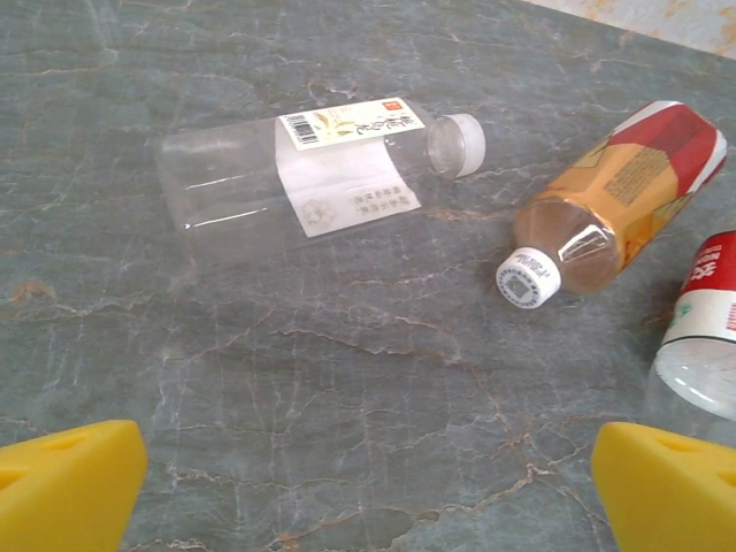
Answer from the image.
dist point [544, 367] to point [452, 160]?
(A) 13.7 cm
(B) 57.5 cm
(C) 28.0 cm
(D) 6.7 cm
(A) 13.7 cm
dist point [606, 327] to point [150, 21]?
(A) 40.1 cm
(B) 21.4 cm
(A) 40.1 cm
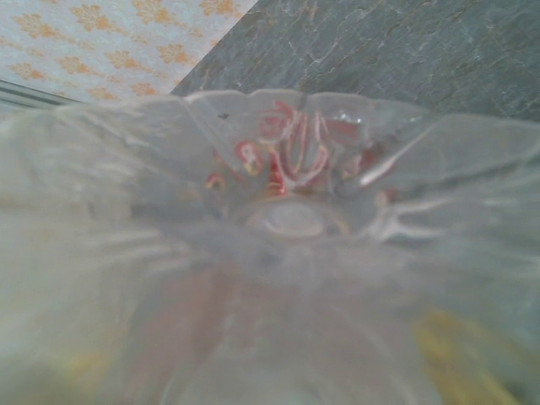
dist point [281, 44] to point [56, 44]?
(A) 18.2 cm
(B) 8.4 cm
(C) 3.9 cm
(D) 39.4 cm
(D) 39.4 cm
dist point [427, 24] to point [472, 19]?
(A) 11.8 cm
(B) 6.2 cm
(C) 3.3 cm
(C) 3.3 cm
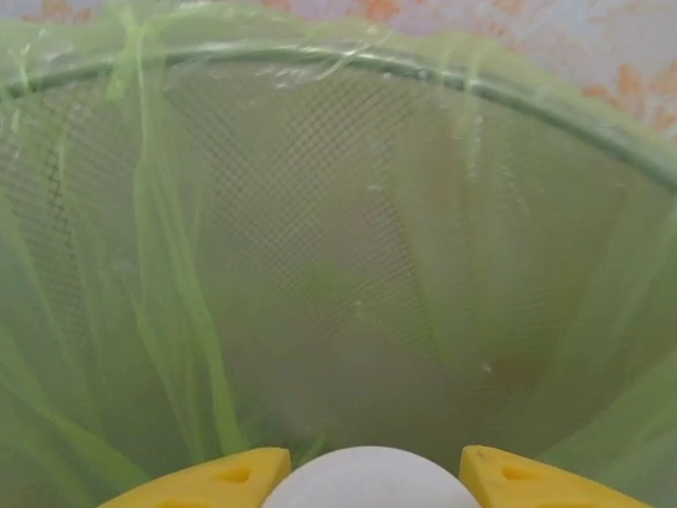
dist point [524, 177] to point [170, 80]?
(A) 11.6 cm
(B) 3.7 cm
(C) 20.5 cm
(D) 6.6 cm
(A) 11.6 cm
dist point [620, 199] to point [373, 460]?
(A) 22.4 cm
(B) 13.3 cm
(B) 13.3 cm
